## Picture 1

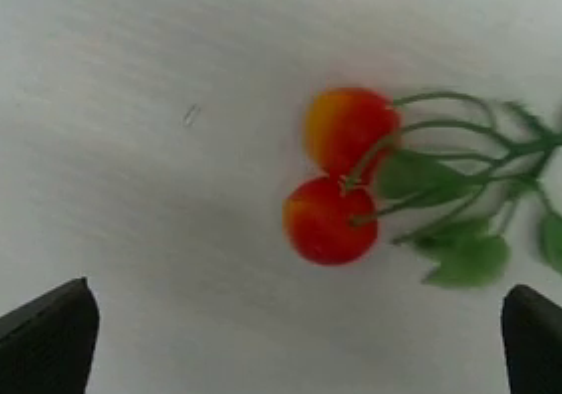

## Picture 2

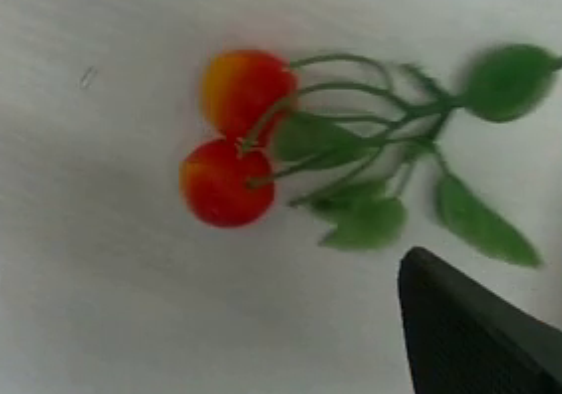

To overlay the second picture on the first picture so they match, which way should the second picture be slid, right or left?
right
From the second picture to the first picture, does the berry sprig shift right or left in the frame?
right
